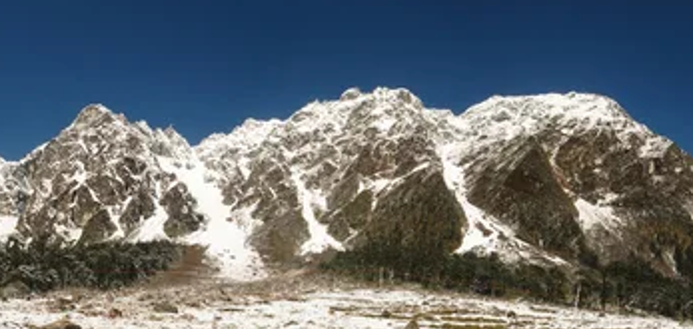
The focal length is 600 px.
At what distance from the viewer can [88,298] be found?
212 ft

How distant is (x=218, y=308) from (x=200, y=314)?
987 cm

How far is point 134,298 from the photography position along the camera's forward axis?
6544cm

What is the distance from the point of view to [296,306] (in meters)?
70.2

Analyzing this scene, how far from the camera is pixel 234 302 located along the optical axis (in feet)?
227

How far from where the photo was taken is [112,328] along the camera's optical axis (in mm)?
32265

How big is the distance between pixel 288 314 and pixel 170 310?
12.8 metres

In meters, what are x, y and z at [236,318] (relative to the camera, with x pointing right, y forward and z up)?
(-9.36, 49.35, -13.16)

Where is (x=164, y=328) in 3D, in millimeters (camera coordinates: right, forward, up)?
(-11566, 36399, -10492)

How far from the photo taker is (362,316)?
64.2m

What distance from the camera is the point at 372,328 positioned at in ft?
166

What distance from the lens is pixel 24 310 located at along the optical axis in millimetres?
41835

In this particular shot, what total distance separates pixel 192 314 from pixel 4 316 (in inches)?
699

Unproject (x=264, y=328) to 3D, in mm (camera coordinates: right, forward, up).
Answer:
(-6127, 43409, -12268)

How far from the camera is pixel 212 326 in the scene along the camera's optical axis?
40627mm

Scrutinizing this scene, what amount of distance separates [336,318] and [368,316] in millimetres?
7545
